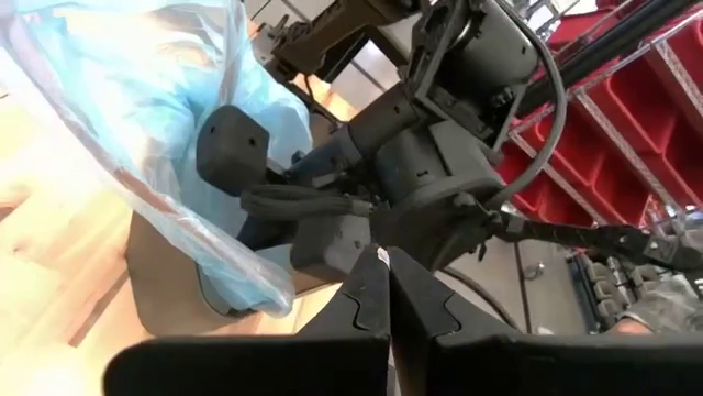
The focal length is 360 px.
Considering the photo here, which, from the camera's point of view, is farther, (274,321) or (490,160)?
(274,321)

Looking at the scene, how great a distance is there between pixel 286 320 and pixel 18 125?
40.9cm

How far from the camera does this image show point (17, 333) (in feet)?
1.099

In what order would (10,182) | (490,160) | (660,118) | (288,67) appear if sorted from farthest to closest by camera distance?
(660,118), (288,67), (10,182), (490,160)

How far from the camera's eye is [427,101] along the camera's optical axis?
21.4 centimetres

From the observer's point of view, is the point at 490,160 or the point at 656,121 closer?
the point at 490,160

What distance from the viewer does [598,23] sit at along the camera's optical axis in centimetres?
191.3

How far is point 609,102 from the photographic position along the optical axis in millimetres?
1697

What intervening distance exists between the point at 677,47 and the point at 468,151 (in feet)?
6.462

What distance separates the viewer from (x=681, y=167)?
1937mm

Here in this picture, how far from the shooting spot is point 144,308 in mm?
386

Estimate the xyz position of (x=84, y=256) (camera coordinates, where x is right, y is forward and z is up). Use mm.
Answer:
(-304, 396, -63)

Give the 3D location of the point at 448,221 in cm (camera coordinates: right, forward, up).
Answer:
(5.4, 20.3, -1.2)

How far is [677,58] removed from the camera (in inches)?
60.47

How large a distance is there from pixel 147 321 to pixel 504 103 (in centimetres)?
41.4

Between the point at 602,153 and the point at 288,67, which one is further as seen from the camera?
the point at 602,153

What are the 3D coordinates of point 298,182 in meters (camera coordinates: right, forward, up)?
(-0.043, 0.275, 0.015)

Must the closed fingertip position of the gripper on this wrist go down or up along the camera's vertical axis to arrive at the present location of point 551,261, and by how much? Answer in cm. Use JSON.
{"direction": "down", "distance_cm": 50.8}

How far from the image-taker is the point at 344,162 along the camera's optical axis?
25.5cm

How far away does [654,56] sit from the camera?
1534 millimetres

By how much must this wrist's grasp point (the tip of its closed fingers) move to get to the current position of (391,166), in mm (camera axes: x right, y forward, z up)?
(13, 114, 41)

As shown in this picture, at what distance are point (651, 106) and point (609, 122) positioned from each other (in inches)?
8.87

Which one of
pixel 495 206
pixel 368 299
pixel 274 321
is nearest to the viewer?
pixel 368 299

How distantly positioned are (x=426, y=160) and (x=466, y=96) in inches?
2.36

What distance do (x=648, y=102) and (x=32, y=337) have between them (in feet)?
7.713

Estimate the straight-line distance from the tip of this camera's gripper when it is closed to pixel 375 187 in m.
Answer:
0.141

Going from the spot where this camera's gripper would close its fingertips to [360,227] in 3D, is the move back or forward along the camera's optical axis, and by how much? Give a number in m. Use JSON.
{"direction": "forward", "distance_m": 0.135}
